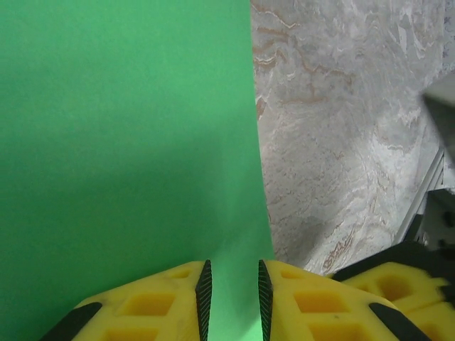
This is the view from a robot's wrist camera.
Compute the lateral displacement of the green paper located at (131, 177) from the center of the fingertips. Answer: Left 2.9 centimeters.
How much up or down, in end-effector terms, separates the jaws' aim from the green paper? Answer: Up 3.7 centimeters.
